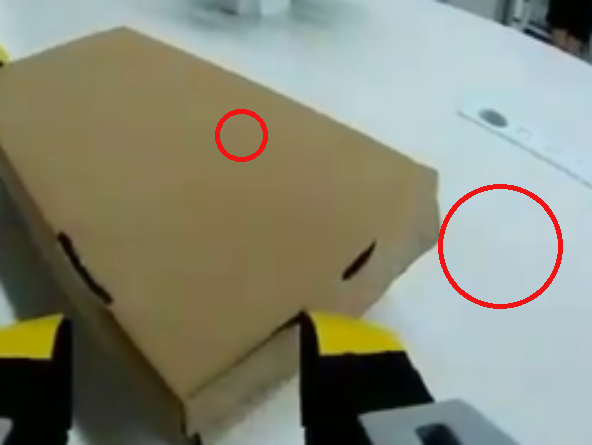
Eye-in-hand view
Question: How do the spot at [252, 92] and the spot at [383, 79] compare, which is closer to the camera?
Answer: spot at [252, 92]

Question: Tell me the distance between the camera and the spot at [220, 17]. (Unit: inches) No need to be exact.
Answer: 25

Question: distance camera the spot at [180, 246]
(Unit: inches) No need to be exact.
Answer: 5

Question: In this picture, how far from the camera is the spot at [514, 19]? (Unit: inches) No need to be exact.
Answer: 102

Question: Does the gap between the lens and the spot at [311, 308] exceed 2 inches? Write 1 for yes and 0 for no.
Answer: 1

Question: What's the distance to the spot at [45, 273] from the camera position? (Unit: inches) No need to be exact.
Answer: 9

